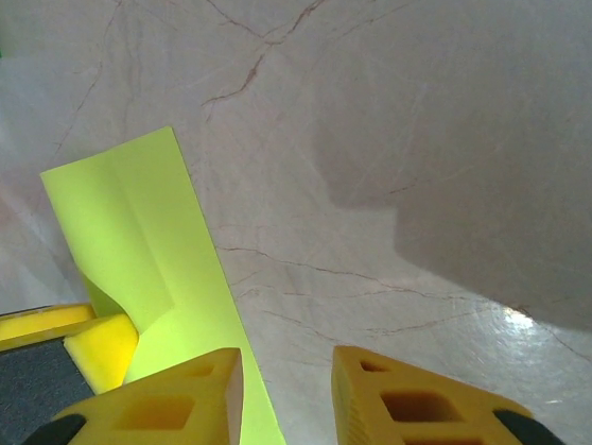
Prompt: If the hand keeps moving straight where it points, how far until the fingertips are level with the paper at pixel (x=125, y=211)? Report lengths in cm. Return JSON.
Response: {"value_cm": 9.4}

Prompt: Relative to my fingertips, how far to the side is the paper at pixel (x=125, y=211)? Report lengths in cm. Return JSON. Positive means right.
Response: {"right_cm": -6.9}

